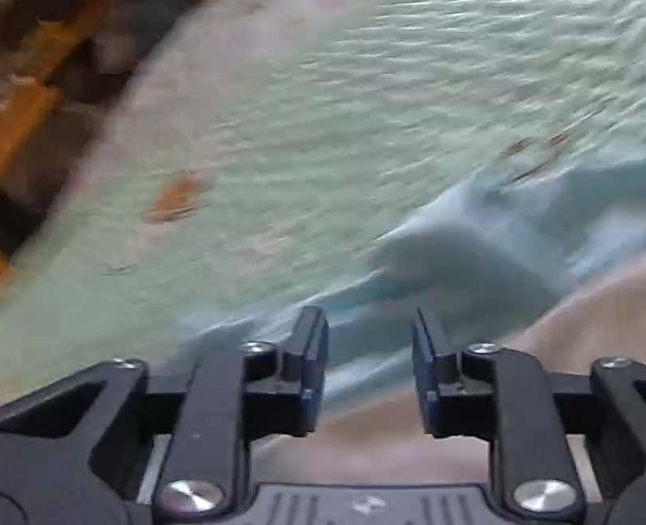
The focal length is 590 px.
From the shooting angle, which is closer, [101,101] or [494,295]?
[494,295]

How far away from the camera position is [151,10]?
1.966 metres

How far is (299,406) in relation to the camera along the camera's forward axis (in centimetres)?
9.5

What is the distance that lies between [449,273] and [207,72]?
2.477 feet

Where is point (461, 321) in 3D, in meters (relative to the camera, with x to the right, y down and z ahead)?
(0.050, 0.022, 0.217)

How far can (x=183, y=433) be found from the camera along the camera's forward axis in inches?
2.92

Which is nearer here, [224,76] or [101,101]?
[224,76]

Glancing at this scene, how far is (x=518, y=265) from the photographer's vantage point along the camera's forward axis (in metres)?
0.206

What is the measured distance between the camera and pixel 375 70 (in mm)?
438

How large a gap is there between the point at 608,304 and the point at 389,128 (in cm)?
22.2

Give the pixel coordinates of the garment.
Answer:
(532, 234)

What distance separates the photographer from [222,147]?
0.582 metres

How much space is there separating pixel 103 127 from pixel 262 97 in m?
1.777

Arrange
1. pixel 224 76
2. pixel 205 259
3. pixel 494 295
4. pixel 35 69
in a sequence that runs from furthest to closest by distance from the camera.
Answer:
pixel 35 69 > pixel 224 76 > pixel 205 259 > pixel 494 295

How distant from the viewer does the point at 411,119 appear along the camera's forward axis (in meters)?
0.353

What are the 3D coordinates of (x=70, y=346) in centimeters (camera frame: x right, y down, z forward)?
(-24.6, 8.8, 55.1)

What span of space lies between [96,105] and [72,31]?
0.311 metres

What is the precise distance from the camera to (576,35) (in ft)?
0.926
